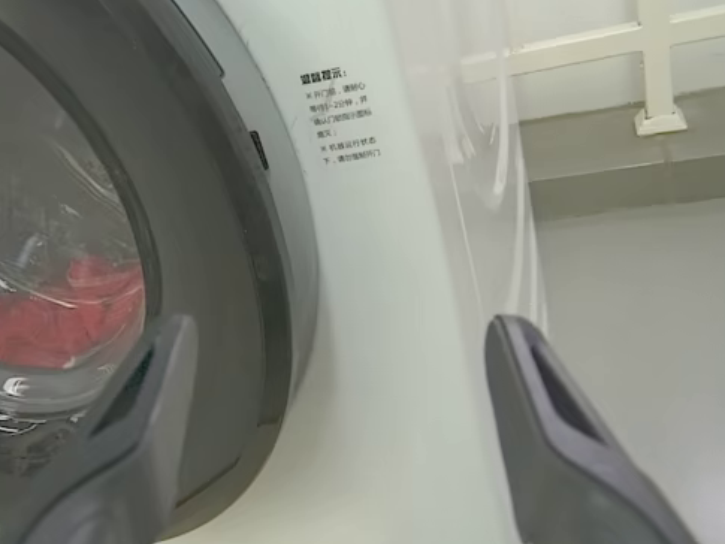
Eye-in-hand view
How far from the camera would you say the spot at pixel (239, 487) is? 42.1 cm
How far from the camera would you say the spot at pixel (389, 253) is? 37.6 cm
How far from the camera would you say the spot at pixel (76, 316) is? 54.0 cm
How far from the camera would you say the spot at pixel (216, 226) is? 33.2 cm
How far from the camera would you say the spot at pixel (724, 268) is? 95.5 cm
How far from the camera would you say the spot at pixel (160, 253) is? 36.2 cm
